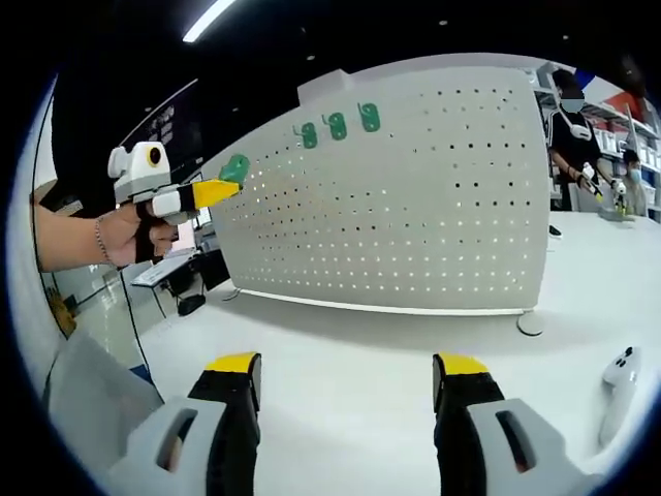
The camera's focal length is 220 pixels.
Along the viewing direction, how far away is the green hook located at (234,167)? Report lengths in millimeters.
189
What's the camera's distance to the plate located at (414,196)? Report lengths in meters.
0.281
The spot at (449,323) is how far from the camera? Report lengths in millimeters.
302
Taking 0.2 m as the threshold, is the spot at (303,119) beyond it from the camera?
yes
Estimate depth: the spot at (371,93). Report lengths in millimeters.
245
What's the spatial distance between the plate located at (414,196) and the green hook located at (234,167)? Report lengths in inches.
8.9
